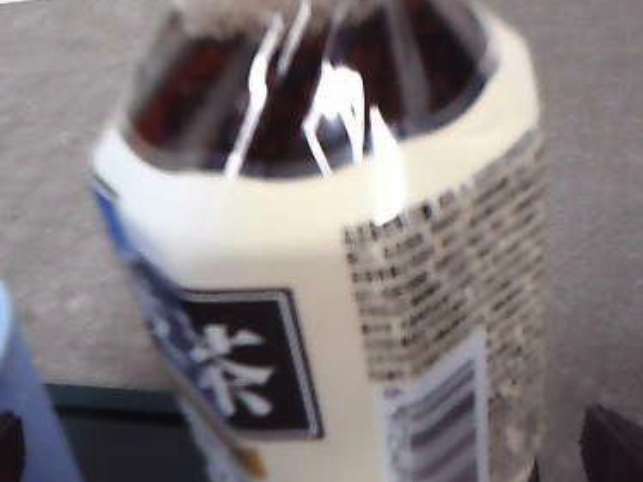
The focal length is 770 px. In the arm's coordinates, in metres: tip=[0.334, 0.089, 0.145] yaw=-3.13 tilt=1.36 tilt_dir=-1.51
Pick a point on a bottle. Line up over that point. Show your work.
Bottle: pixel (332, 269)
Going straight down, the gripper lands at: (308, 433)
Gap right in the image ~ 0.014 m
Gap up in the image ~ -0.025 m (measured in the arm's xy plane; from this camera angle, the point appears above the landing spot)
Image right, in the arm's axes = (cos(yaw), sin(yaw)) = (cos(-3.13), sin(-3.13)) = (-1.000, -0.012)
Image up, in the arm's axes = (-sin(yaw), cos(yaw)) = (0.012, -1.000)
Move = gap right * image right + gap up * image up = 0.014 * (-1.000, -0.012) + (-0.025) * (0.012, -1.000) = (-0.014, 0.025) m
Target = tip + move = (0.334, 0.089) + (-0.014, 0.025) = (0.320, 0.114) m
Length of the move = sqrt((-0.014)**2 + 0.025**2) = 0.029 m
Lined up before moving (within 0.02 m)? 0.029 >= 0.02, so no
